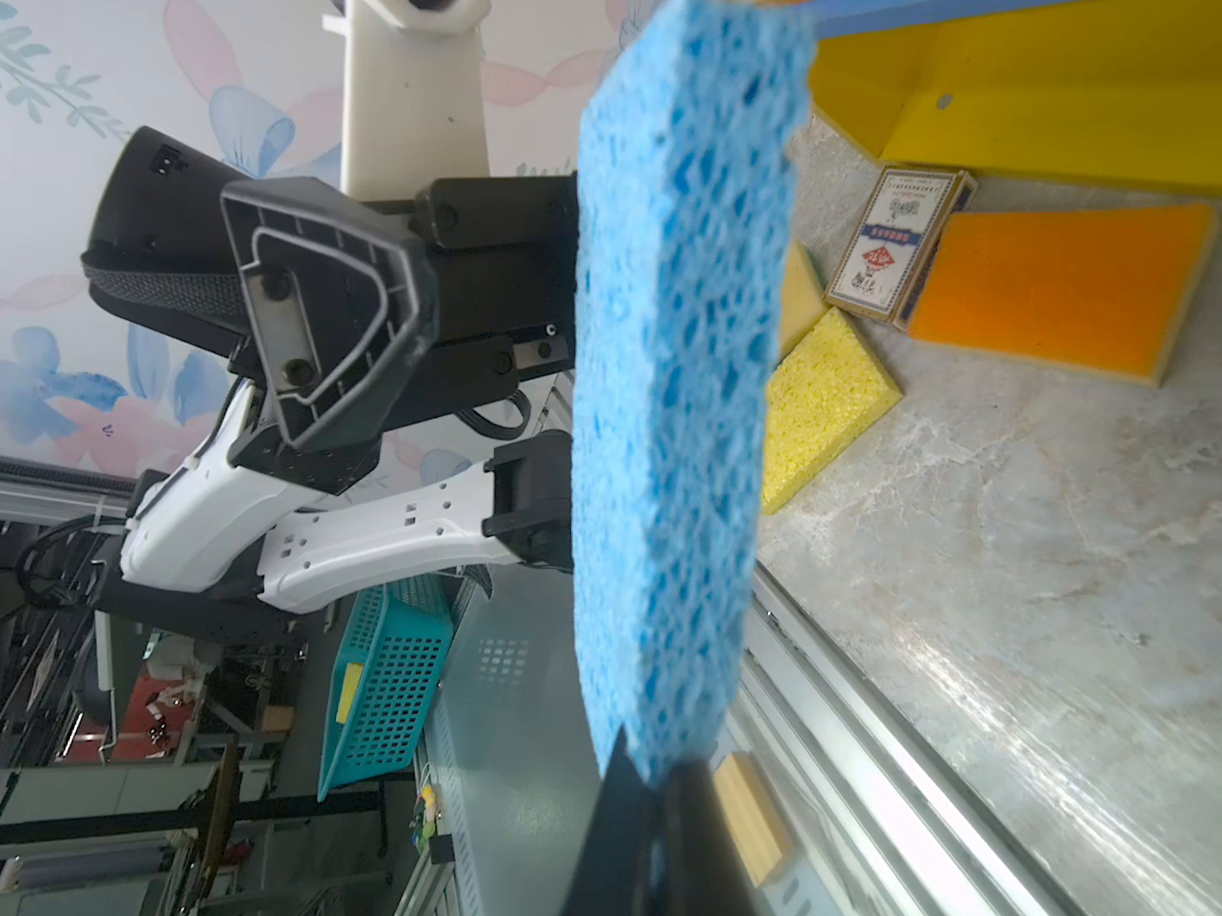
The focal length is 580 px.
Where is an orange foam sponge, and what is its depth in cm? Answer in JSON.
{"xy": [1073, 289], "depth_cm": 26.9}
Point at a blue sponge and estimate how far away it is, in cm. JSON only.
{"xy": [698, 106], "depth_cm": 6.1}
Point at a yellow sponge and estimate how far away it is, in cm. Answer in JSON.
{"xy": [831, 390], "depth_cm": 37.3}
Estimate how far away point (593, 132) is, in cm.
8.9
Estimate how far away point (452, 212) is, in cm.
18.3
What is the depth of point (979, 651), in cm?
28.2
